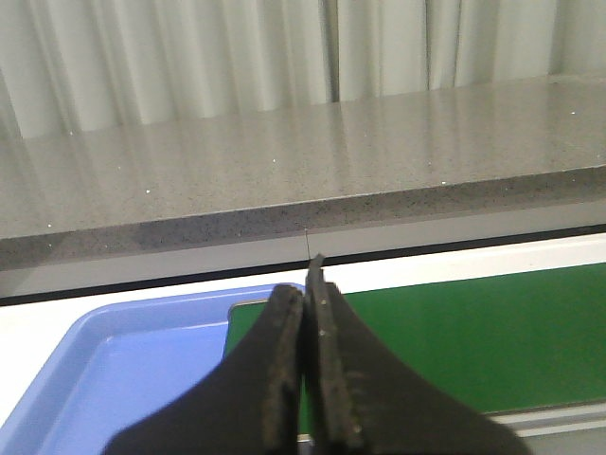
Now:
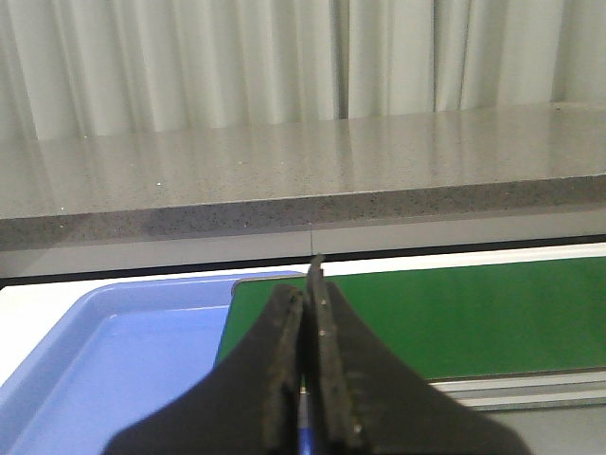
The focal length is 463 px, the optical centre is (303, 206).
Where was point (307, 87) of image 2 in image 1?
[296, 71]
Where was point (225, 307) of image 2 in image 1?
[224, 324]
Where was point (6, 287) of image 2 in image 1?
[1, 308]
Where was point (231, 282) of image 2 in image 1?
[228, 302]
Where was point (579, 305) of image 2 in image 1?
[586, 324]
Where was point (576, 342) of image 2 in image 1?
[584, 370]
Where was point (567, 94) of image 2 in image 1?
[565, 63]
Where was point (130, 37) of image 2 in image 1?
[109, 27]
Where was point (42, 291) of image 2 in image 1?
[35, 311]
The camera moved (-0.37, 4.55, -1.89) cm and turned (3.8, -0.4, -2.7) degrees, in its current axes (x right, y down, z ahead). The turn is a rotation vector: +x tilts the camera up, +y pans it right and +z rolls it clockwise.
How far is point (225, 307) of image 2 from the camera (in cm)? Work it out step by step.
Same point in image 1: (224, 324)
Lens distortion: small
Corrected for the turn = (224, 324) rotated by (-3.8, 0.4, 2.7) degrees = (220, 353)
Disparity in y = 353 - 307 = 46 px
Pixels from centre = 353 - 206 = 147 px
Depth = (focal length * move down - pixels from centre * move ahead) / disparity = (463 * 4.55 - 147 * (-1.89)) / 46 = (2106.65 - (-277.83)) / 46 = 2384.48 / 46 = 51.8 cm
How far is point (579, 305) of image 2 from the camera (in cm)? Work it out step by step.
Same point in image 1: (586, 324)
Lens distortion: small
Corrected for the turn = (586, 324) rotated by (-3.8, 0.4, 2.7) degrees = (590, 372)
Disparity in y = 372 - 305 = 67 px
Pixels from centre = 372 - 206 = 166 px
Depth = (focal length * move down - pixels from centre * move ahead) / disparity = (463 * 4.55 - 166 * (-1.89)) / 67 = (2106.65 - (-313.74)) / 67 = 2420.39 / 67 = 36.1 cm
